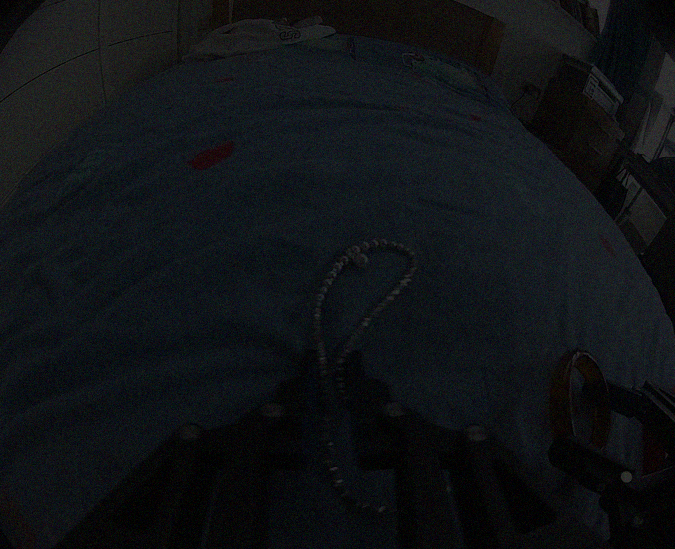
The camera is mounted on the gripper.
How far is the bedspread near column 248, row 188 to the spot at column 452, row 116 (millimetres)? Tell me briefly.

Roughly 447 millimetres.

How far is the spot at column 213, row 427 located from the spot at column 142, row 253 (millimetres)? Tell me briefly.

Estimated: 106 millimetres.

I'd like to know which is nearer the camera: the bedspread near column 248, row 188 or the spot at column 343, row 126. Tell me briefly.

The bedspread near column 248, row 188.

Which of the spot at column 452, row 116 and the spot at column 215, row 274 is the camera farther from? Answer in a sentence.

It would be the spot at column 452, row 116.

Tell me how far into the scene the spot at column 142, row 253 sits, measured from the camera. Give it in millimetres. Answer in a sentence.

It's 129 millimetres away.

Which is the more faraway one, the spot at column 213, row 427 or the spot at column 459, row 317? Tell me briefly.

the spot at column 459, row 317

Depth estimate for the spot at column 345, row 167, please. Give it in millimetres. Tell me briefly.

Somewhere near 206 millimetres.

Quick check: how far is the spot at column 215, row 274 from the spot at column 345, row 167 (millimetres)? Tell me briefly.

Around 134 millimetres, point to point.

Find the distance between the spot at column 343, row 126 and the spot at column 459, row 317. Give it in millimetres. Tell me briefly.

Somewhere around 237 millimetres.

